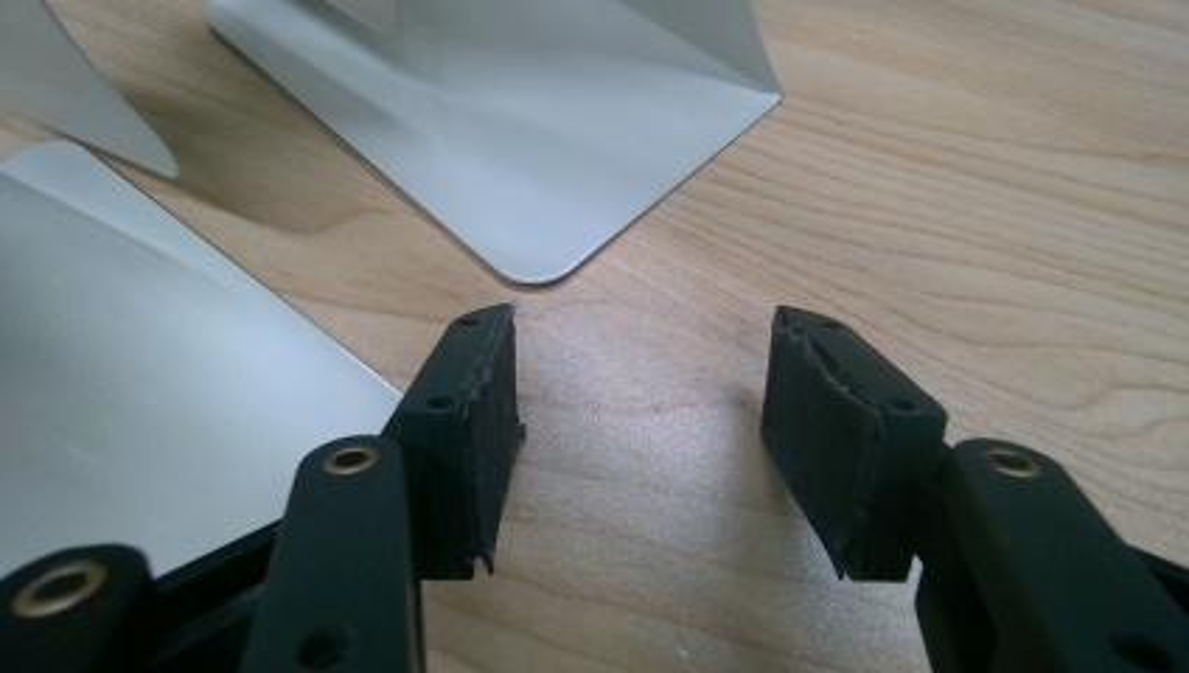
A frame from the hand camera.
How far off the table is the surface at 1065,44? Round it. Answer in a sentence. Its height is 0 cm.
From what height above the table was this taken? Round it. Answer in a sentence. It's 10 cm up.
